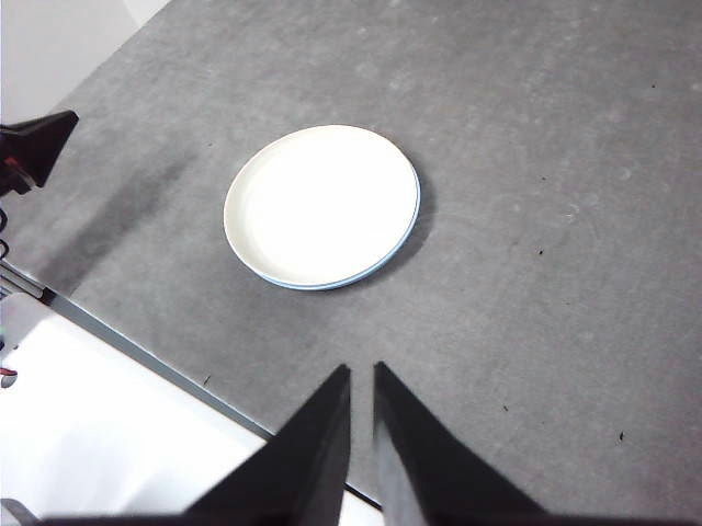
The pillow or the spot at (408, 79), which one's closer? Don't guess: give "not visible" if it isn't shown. not visible
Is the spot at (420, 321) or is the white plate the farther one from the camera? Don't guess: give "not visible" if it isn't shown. the white plate
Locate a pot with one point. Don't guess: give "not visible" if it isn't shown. not visible
